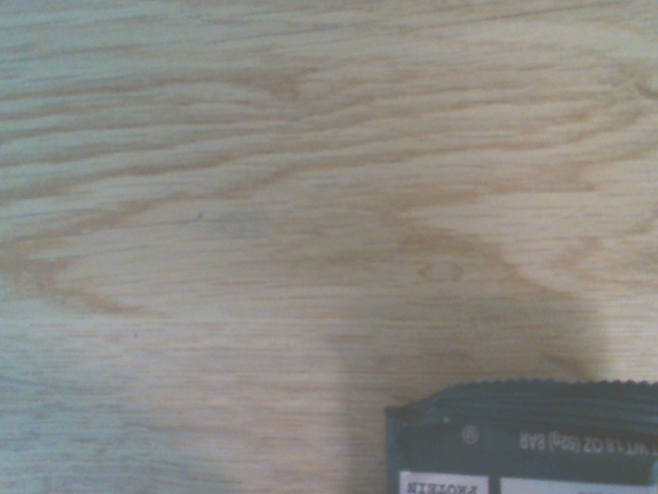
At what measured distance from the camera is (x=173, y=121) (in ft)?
0.50

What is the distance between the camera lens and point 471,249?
15.7 cm

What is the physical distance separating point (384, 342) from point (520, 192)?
4.4 cm

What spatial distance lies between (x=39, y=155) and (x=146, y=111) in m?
0.02

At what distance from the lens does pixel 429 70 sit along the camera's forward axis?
154 millimetres

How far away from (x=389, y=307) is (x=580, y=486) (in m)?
0.05

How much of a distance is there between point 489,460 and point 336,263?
0.05 metres

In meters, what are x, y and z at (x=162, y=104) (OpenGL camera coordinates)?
(-0.035, 0.030, -0.153)

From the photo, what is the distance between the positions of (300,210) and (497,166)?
0.144ft

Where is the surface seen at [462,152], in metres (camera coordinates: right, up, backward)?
(0.029, 0.021, -0.155)

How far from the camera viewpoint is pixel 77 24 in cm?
15.2

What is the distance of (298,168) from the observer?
155 millimetres

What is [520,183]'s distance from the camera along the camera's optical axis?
0.16 meters

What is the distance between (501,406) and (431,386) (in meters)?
0.02

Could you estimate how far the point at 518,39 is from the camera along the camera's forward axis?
0.507 feet

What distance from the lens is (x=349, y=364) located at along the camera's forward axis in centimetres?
15.7

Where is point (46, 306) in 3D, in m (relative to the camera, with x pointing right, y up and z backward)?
(-0.061, -0.013, -0.157)

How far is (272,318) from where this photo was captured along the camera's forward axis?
15.6 centimetres
